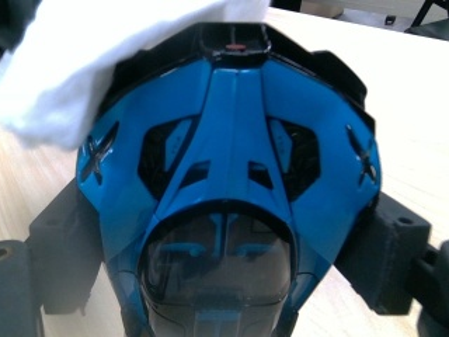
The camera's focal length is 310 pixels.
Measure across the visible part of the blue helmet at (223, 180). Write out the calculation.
Physical size ≈ 6.9 cm
Edge pixels: (77, 180), (379, 180)
Apparent size = 379 - 77 = 302 px
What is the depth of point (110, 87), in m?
0.063
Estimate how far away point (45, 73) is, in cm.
7.3
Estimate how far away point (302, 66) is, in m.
0.058
